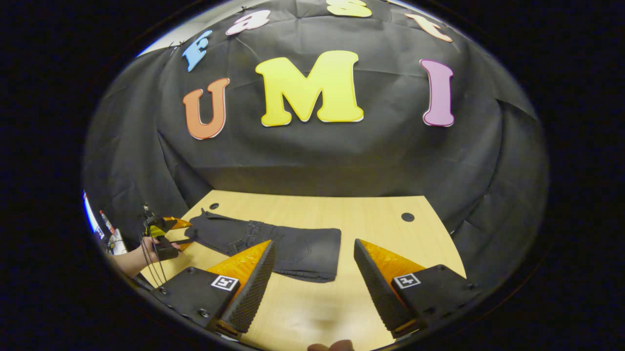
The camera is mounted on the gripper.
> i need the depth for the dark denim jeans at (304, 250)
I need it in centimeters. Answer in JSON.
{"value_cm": 40.0}
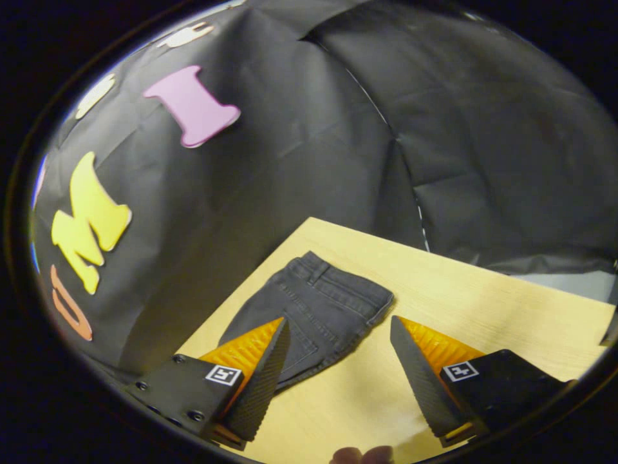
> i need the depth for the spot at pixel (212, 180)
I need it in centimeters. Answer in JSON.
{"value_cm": 44.9}
